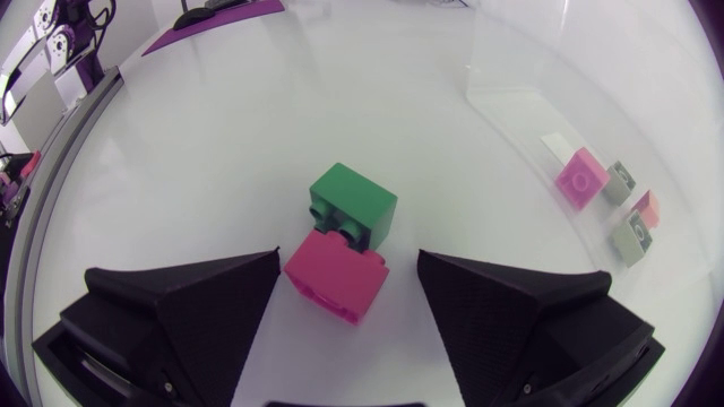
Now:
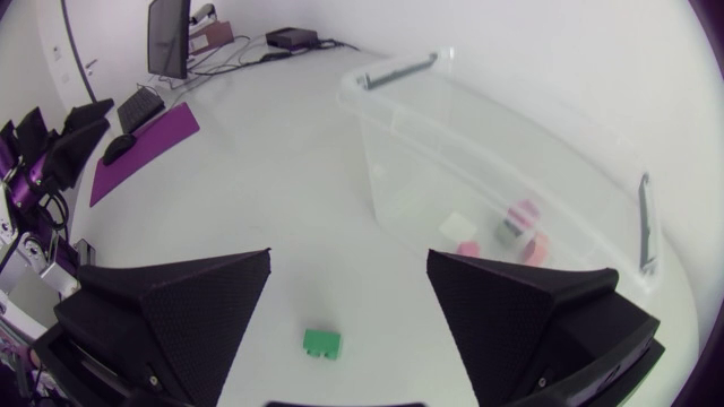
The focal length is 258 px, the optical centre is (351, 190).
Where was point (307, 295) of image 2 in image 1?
[341, 138]
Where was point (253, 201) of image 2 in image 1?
[318, 52]
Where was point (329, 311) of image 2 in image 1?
[366, 165]
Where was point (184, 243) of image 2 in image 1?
[218, 72]
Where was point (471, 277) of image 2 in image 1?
on the gripper
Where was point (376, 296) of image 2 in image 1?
[445, 171]
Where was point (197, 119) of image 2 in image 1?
[285, 4]
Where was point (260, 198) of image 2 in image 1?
[327, 51]
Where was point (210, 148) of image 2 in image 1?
[289, 19]
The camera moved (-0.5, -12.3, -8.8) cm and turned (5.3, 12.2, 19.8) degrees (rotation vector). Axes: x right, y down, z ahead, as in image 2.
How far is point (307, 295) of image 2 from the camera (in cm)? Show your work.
Same point in image 1: (341, 138)
Lens distortion: too large to triangulate
Estimated depth ≈ 25.9 cm
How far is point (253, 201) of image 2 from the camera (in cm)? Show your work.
Same point in image 1: (318, 52)
Lens distortion: too large to triangulate
Estimated depth ≈ 35.3 cm
